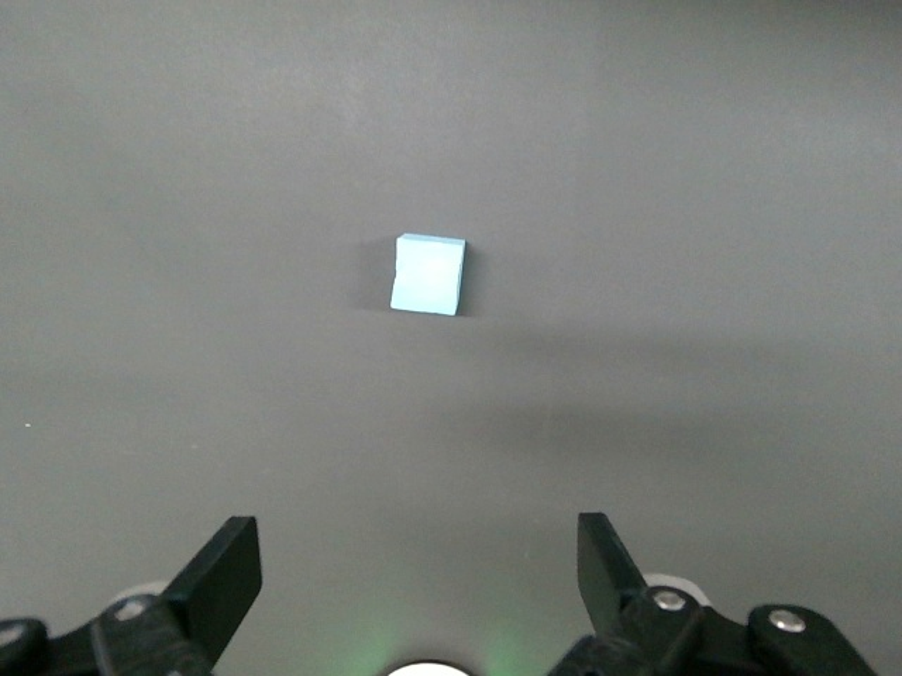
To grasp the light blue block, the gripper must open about 5.7 cm.
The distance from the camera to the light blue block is 47.1 cm.
